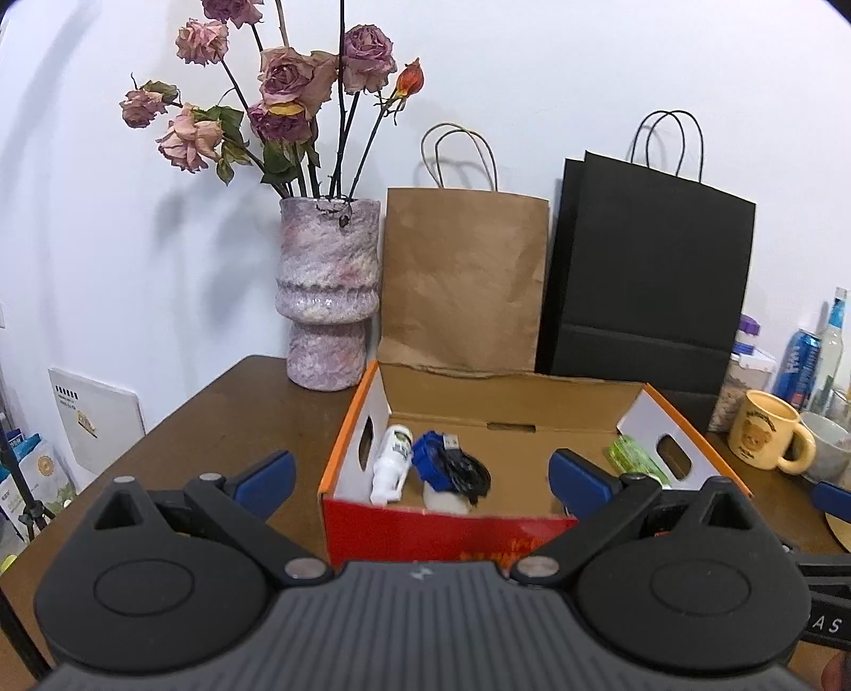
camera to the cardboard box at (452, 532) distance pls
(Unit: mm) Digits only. 222
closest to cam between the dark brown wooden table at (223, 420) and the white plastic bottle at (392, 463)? white plastic bottle
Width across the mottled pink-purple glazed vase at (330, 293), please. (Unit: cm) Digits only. 12.4
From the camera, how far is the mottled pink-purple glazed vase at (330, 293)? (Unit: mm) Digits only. 444
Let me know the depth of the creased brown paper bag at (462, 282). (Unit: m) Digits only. 0.476
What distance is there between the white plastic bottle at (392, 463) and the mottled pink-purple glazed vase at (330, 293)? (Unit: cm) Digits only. 21.5
